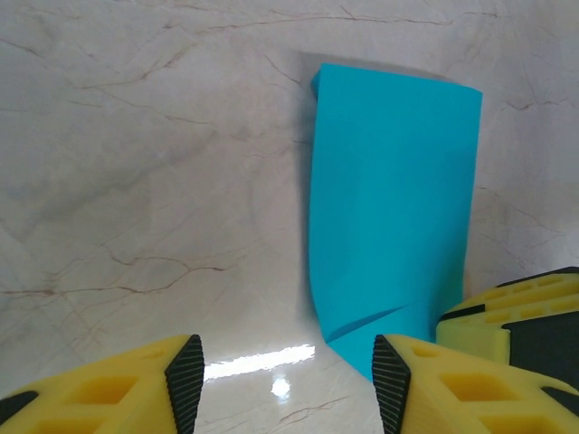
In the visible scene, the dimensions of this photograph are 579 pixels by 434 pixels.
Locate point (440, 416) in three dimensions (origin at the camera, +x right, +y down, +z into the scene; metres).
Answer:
(0.025, 0.031, 0.056)

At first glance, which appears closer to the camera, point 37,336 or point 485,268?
point 37,336

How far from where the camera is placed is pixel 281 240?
0.444 feet

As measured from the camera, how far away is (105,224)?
10.8cm

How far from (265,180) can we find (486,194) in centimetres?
13.0

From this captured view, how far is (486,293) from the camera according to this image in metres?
0.182

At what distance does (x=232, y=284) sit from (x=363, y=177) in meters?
0.070

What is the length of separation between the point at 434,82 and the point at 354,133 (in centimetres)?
5.5

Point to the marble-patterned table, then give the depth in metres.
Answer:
[136,181], 0.111 metres

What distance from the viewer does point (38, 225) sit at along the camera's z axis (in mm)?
100

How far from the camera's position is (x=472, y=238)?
186 millimetres

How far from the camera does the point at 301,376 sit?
0.142 m

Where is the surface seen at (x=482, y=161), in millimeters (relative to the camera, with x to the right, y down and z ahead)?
(105, -30, 187)

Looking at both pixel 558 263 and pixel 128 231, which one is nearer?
pixel 128 231

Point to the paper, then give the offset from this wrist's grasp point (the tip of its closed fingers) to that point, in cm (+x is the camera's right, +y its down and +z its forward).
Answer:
(393, 208), offset (4.8, -4.0, 6.6)

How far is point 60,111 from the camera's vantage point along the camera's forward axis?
101 mm

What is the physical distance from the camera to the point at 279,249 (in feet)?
0.443

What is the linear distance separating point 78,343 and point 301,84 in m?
0.116
